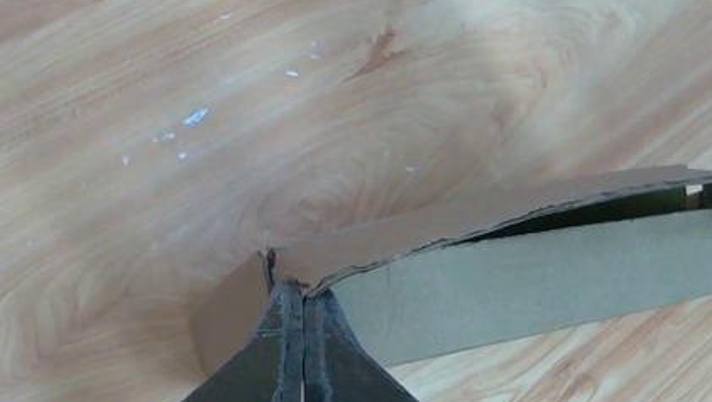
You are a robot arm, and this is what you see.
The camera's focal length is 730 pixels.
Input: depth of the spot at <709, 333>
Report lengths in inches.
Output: It's about 12.1 inches away.
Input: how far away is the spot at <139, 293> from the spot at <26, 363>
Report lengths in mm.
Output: approx 38 millimetres
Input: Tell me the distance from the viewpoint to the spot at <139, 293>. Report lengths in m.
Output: Somewhere near 0.220 metres.
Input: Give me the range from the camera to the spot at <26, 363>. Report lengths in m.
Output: Looks like 0.204 metres.
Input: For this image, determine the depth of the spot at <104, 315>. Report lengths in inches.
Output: 8.5 inches or so.
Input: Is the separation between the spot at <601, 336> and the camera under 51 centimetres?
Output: Yes.
